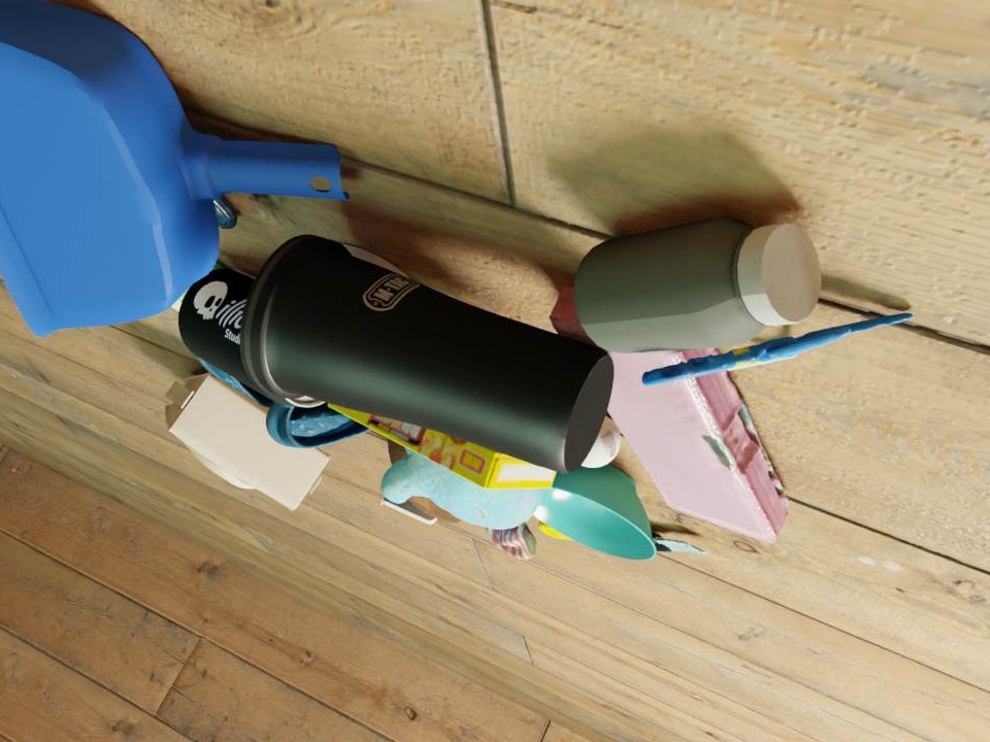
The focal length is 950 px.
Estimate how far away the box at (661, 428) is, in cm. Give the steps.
Opposite edges: (569, 286), (727, 528)
Physical span across the view ≈ 18.4 cm
Apparent span = sqrt((727 - 569)^2 + (528 - 286)^2) = 289 px
Distance = focal length * physical span / apparent span = 950 * 18.4 / 289 = 60.5 cm
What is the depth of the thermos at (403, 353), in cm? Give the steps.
Opposite edges: (245, 304), (610, 398)
Physical span across the view ≈ 22.7 cm
Apparent span = sqrt((610 - 245)^2 + (398 - 304)^2) = 377 px
Distance = focal length * physical span / apparent span = 950 * 22.7 / 377 = 57.2 cm
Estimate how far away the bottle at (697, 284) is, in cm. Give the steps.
Opposite edges: (574, 301), (820, 270)
Physical span across the view ≈ 11.7 cm
Apparent span = sqrt((820 - 574)^2 + (301 - 270)^2) = 248 px
Distance = focal length * physical span / apparent span = 950 * 11.7 / 248 = 44.8 cm
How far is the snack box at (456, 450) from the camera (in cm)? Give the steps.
Opposite edges: (329, 407), (552, 483)
Physical span across the view ≈ 15.9 cm
Apparent span = sqrt((552 - 329)^2 + (483 - 407)^2) = 236 px
Distance = focal length * physical span / apparent span = 950 * 15.9 / 236 = 64.0 cm
